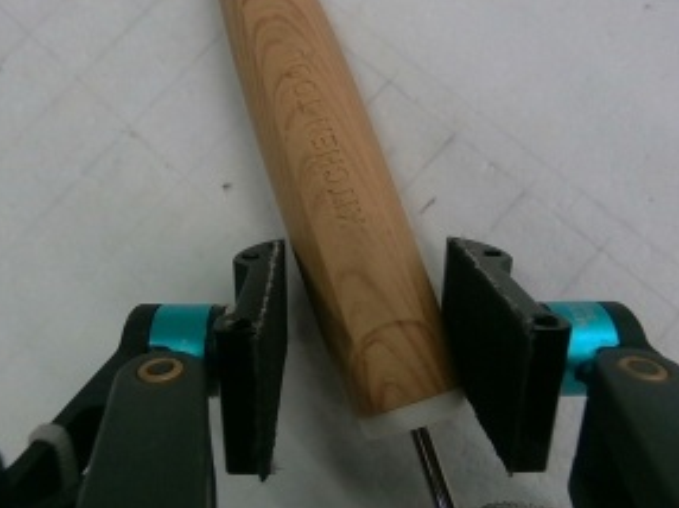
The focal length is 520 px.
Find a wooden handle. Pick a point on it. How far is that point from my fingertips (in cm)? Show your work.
Where the fingertips would meet: pixel (354, 293), depth ≈ 11.2 cm
Wooden handle: pixel (335, 193), depth ≈ 10.2 cm
Forward = object depth - fingertip depth = 10.2 - 11.2 = -1.0 cm
Right of the fingertips ≈ -0.4 cm
Down from the fingertips ≈ -2.0 cm
Distance = sqrt(forward^2 + right^2 + down^2) = sqrt((-1.0)^2 + (-0.4)^2 + (-2.0)^2) = 2.3 cm
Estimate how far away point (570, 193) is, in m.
0.109
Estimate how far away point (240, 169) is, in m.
0.117
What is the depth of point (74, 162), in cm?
12.1
